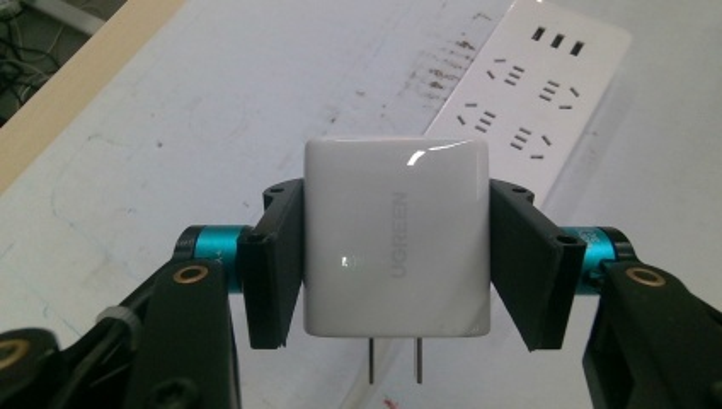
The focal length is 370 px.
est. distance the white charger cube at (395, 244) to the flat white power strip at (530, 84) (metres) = 0.212
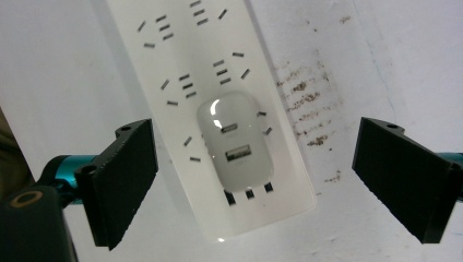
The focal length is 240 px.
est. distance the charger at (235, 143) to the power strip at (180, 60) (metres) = 0.067
